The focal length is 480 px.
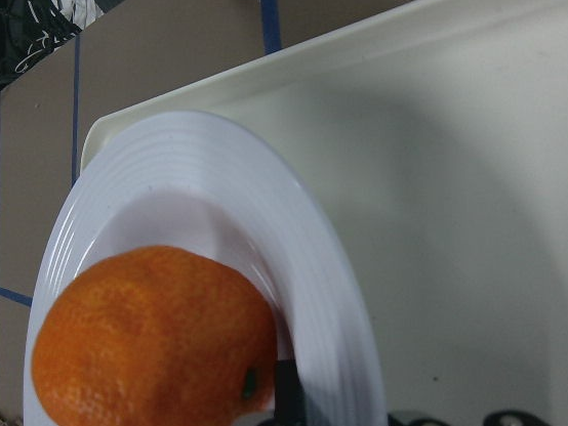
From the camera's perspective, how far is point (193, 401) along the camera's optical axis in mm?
137

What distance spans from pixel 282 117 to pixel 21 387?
17.62 inches

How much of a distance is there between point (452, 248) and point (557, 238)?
3.2 centimetres

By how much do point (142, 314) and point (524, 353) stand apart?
115 mm

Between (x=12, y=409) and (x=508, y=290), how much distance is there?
547 millimetres

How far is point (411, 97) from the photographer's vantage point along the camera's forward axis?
0.570 ft

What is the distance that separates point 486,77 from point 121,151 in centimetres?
13.5

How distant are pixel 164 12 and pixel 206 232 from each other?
0.643ft

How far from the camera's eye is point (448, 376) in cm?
15.9

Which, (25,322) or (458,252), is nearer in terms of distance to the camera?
(458,252)

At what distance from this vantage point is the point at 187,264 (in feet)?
0.523

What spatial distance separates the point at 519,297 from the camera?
0.145 meters

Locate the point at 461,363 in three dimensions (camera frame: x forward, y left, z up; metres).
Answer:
(0.156, -0.058, -0.049)

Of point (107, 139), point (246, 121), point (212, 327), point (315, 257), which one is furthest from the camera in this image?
point (107, 139)

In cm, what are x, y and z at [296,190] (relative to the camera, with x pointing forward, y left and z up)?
(12.9, -0.3, 0.6)

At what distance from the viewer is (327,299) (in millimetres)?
121

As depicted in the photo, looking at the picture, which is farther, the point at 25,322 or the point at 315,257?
the point at 25,322

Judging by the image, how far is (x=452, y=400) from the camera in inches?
6.20

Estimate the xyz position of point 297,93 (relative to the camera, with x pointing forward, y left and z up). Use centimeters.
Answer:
(21.4, -0.6, 5.3)

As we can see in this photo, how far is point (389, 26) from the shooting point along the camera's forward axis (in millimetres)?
176

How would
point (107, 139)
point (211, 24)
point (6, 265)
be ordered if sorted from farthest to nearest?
point (6, 265) > point (107, 139) > point (211, 24)

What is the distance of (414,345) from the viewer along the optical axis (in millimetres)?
168

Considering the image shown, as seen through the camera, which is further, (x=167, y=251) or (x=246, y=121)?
(x=246, y=121)
